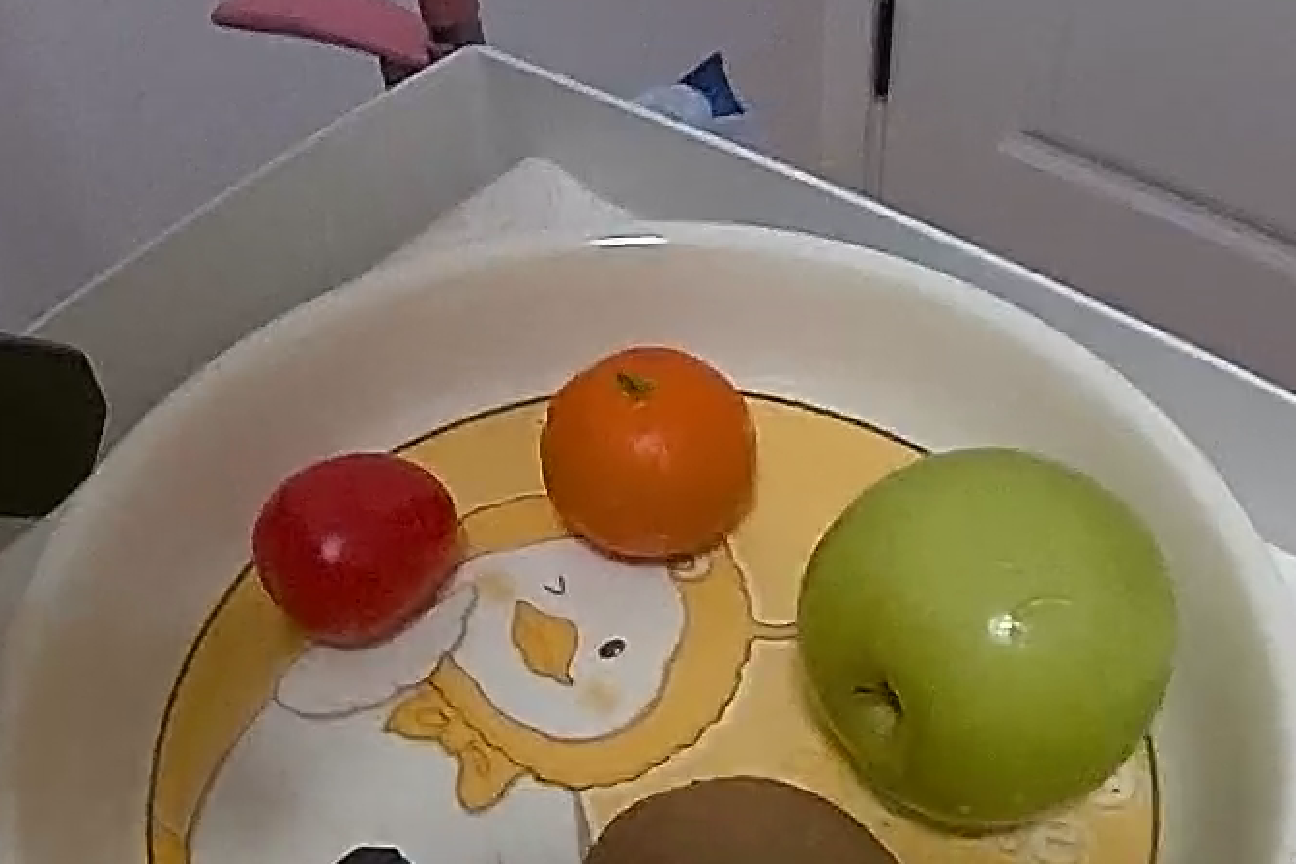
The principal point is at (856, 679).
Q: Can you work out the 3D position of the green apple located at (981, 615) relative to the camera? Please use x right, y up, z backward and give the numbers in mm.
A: (18, -10, -191)
